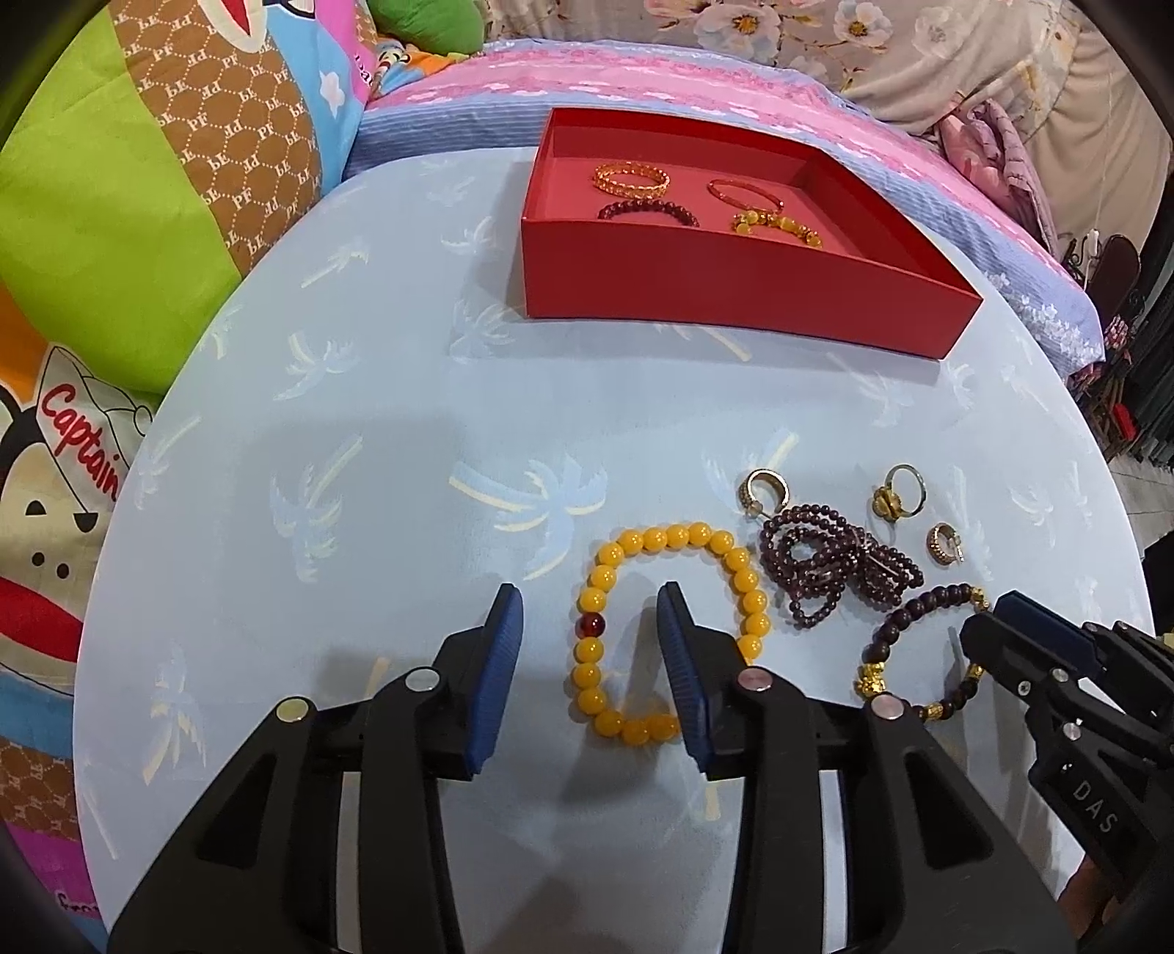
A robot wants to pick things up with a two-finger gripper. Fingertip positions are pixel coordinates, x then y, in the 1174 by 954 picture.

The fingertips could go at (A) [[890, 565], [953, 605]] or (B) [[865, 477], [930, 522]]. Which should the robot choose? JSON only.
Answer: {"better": "B", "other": "misses"}

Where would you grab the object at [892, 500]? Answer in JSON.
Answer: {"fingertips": [[848, 489], [942, 522]]}

